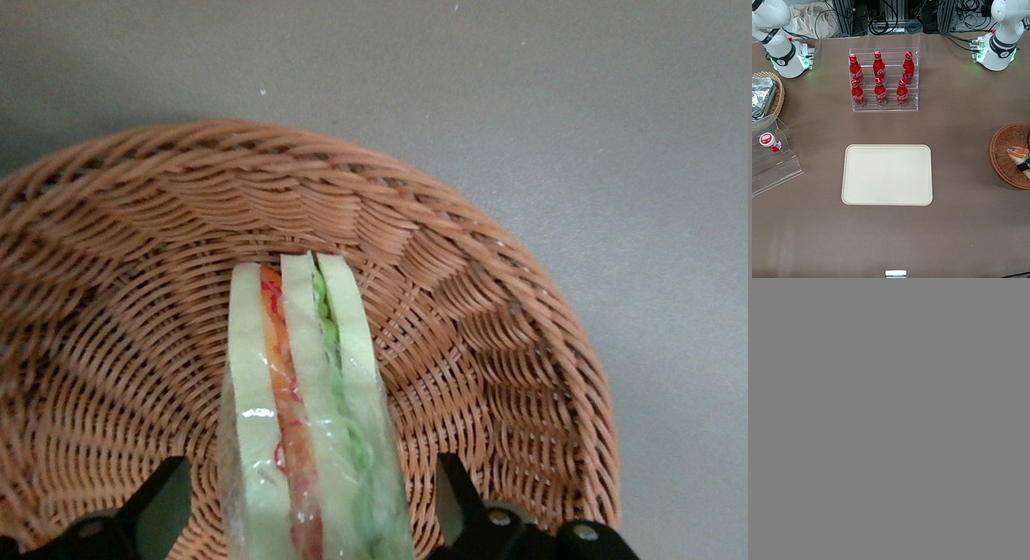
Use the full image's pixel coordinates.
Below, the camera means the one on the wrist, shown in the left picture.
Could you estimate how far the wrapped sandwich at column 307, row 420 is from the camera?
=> About 13.8 cm.
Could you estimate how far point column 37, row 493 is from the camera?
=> About 20.9 cm.
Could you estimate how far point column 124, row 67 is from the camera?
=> About 19.1 cm.
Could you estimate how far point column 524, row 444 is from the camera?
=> About 20.1 cm.
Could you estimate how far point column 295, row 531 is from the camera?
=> About 12.4 cm.
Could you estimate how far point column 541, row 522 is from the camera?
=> About 19.7 cm.
